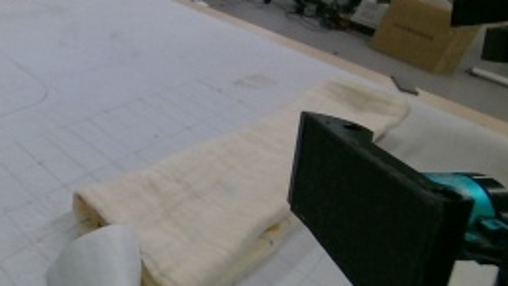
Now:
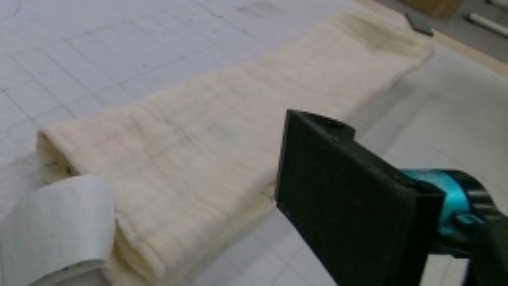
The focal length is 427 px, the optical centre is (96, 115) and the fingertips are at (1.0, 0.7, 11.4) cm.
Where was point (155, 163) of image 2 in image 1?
[170, 215]
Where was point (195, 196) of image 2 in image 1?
[204, 240]
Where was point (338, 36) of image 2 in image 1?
[323, 101]
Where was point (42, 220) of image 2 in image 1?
[82, 261]
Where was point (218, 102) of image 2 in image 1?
[220, 164]
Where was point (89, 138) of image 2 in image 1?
[115, 196]
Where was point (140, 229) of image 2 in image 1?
[162, 267]
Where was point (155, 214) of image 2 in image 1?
[173, 255]
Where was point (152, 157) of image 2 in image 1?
[167, 211]
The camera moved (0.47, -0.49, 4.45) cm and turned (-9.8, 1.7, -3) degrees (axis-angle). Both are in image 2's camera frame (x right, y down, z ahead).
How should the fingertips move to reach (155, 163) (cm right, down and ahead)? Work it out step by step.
Match in image 1: (170, 215)
Lens distortion: small
With the camera's turn undone = (170, 215) rotated by (9.8, -1.7, 3) degrees = (152, 143)
Parallax in y = 143 - 163 = -20 px
Pixels from centre = 143 - 115 = 28 px
Depth = (focal length * move down - pixels from centre * move ahead) / parallax = (427 * (-0.49) - 28 * 4.45) / (-20) = (-209.23 - 124.6) / (-20) = -333.83 / (-20) = 16.7 cm
Right of the camera = (x - centre x) * depth / focal length = (155 - 96) * 16.7 / 427 = 2.3 cm
Down from the camera = (y - centre y) * depth / focal length = (163 - 115) * 16.7 / 427 = 1.9 cm
From the fingertips = (right, down, depth) - fingertips = (2.3, 1.9, 16.7) - (1.0, 0.7, 11.4) = (1.3, 1.2, 5.3) cm
Between the fingers? no
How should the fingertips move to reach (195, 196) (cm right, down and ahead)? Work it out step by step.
Match in image 1: (204, 240)
Lens distortion: small
With the camera's turn undone = (204, 240) rotated by (9.8, -1.7, 3) degrees = (183, 168)
Parallax in y = 168 - 196 = -28 px
Pixels from centre = 168 - 115 = 53 px
Depth = (focal length * move down - pixels from centre * move ahead) / parallax = (427 * (-0.49) - 53 * 4.45) / (-28) = (-209.23 - 235.85) / (-28) = -445.08 / (-28) = 15.9 cm
Right of the camera = (x - centre x) * depth / focal length = (195 - 96) * 15.9 / 427 = 3.7 cm
Down from the camera = (y - centre y) * depth / focal length = (196 - 115) * 15.9 / 427 = 3.0 cm
From the fingertips = (right, down, depth) - fingertips = (3.7, 3.0, 15.9) - (1.0, 0.7, 11.4) = (2.7, 2.3, 4.5) cm
Between the fingers? no
